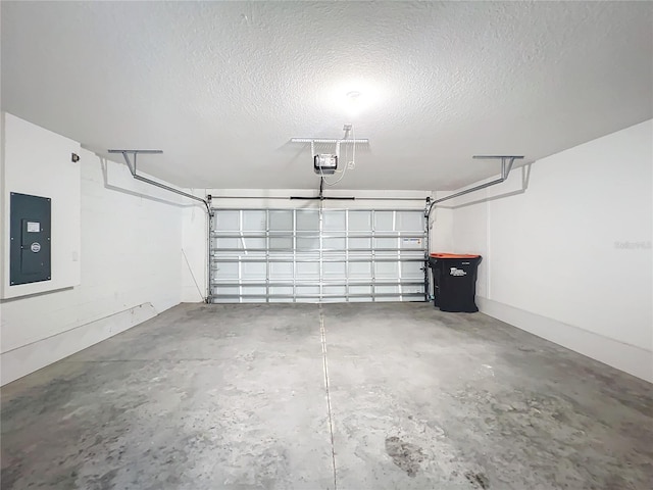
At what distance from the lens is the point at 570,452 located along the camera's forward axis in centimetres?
164

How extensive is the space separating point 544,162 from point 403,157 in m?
1.83

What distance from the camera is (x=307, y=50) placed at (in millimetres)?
1594

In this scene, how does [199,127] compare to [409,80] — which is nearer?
[409,80]

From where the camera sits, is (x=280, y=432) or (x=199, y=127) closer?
(x=280, y=432)

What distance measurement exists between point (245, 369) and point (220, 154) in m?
2.56

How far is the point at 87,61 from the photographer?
169cm

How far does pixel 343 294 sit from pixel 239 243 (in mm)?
2475

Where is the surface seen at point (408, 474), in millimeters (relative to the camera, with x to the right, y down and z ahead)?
(439, 1225, 1495)

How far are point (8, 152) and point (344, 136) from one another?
2989 millimetres

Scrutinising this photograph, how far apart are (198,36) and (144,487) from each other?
7.67 feet

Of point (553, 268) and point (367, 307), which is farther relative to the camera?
point (367, 307)

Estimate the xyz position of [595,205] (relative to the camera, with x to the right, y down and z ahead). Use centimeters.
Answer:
(289, -42, 300)

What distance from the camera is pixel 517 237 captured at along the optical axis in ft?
13.6

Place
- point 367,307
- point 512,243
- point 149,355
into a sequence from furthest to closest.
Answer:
point 367,307 → point 512,243 → point 149,355

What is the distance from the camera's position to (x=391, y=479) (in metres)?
1.46

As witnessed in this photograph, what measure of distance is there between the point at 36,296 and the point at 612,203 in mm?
5836

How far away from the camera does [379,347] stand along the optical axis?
11.0 feet

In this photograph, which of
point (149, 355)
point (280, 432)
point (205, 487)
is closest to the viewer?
point (205, 487)

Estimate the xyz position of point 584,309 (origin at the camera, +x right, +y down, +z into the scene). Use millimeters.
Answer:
(2887, 726, 3133)

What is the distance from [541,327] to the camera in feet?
12.2

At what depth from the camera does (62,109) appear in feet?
7.61

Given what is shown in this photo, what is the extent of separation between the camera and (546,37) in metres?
1.47
